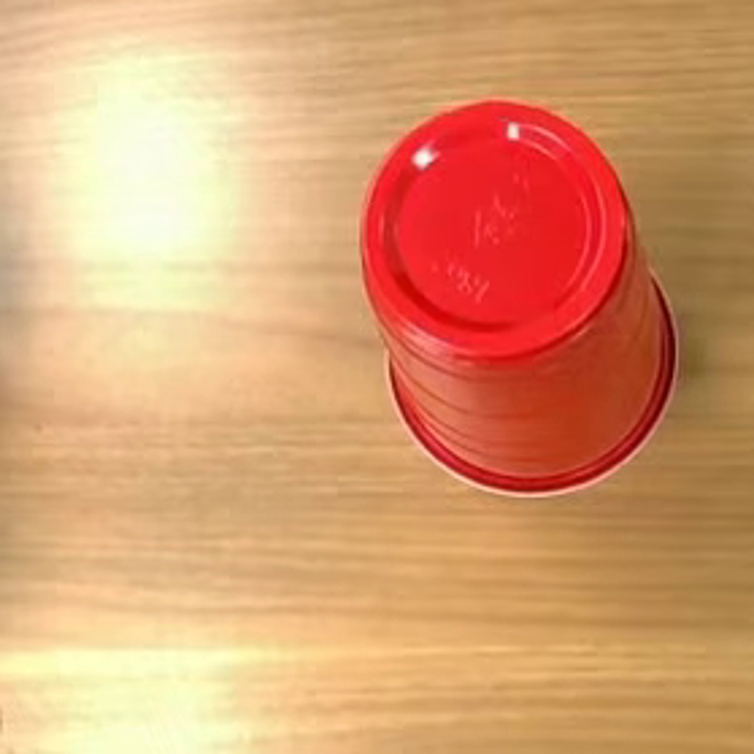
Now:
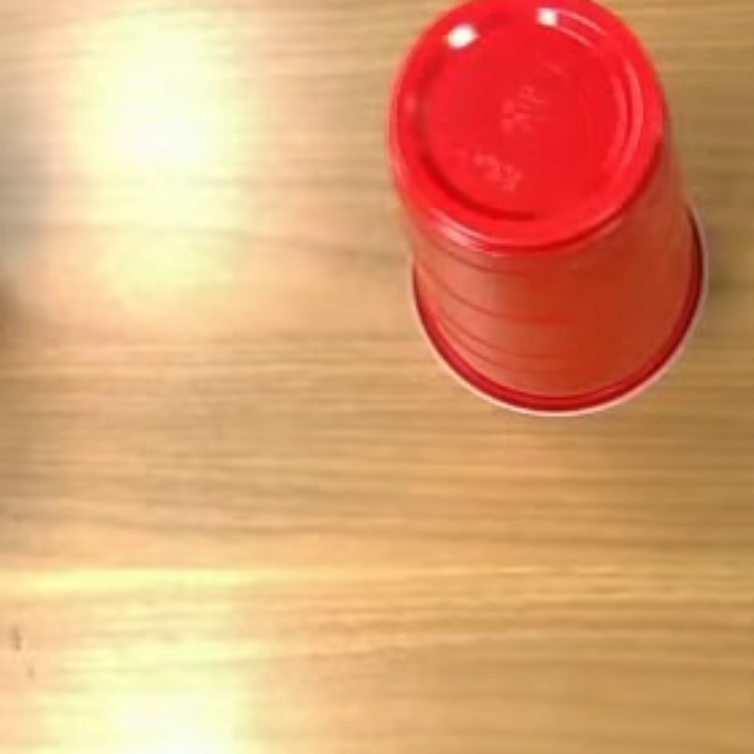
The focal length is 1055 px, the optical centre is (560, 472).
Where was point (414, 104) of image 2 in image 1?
[385, 220]
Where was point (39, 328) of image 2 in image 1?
[22, 411]
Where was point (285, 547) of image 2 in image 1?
[265, 628]
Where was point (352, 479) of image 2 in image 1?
[332, 560]
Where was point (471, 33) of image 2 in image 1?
[439, 151]
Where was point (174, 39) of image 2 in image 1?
[157, 126]
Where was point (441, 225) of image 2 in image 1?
[413, 335]
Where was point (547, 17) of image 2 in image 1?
[513, 132]
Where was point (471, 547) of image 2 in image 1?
[449, 627]
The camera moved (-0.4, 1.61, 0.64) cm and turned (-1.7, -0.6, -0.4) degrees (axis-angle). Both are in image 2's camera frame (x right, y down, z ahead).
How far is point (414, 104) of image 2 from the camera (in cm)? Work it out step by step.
Same point in image 1: (385, 220)
Lens distortion: small
Without the rotation = (385, 220) rotated by (1.7, 0.6, 0.4) degrees = (397, 186)
Shift in y = 186 - 104 = 82 px
Pixels from centre = 186 - 472 = -286 px
Depth = (focal length * move down - pixels from centre * move ahead) / shift = (1055 * 1.61 - (-286) * 0.64) / 82 = (1698.55 - (-183.04)) / 82 = 1881.59 / 82 = 22.9 cm
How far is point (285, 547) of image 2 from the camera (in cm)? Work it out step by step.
Same point in image 1: (265, 628)
Lens distortion: small
Without the rotation = (265, 628) rotated by (1.7, 0.6, 0.4) degrees = (277, 594)
Shift in y = 594 - 547 = 47 px
Pixels from centre = 594 - 472 = 122 px
Depth = (focal length * move down - pixels from centre * move ahead) / shift = (1055 * 1.61 - 122 * 0.64) / 47 = (1698.55 - 78.08) / 47 = 1620.47 / 47 = 34.5 cm
